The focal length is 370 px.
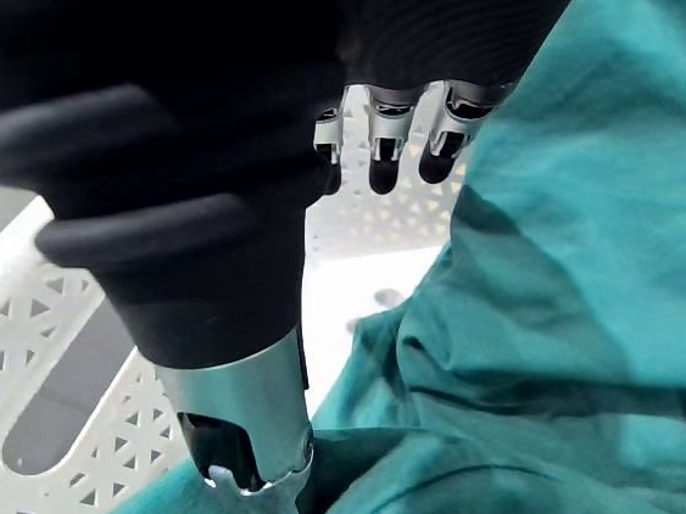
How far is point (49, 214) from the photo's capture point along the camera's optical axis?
0.343ft

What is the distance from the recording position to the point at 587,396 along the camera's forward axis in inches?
5.52

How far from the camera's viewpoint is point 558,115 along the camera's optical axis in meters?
0.147

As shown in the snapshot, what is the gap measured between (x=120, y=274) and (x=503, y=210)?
0.151m

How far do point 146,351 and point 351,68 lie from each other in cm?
6.3

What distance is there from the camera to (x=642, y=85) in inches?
5.26

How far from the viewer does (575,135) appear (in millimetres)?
150

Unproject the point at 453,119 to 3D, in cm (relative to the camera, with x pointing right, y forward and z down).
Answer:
(3.6, 12.3, -4.4)

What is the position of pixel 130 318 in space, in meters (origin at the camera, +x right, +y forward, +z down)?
(-0.038, 0.063, 0.011)

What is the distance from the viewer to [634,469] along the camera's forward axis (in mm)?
126

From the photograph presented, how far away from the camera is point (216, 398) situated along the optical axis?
0.065 m

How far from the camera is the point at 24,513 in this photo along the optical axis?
0.335 feet

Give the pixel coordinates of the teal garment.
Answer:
(553, 268)

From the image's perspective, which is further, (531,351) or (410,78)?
(531,351)

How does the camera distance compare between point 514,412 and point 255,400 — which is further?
point 514,412

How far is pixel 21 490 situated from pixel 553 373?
0.182 meters

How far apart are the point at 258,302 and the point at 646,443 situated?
0.147 metres

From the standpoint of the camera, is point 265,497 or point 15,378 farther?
point 15,378
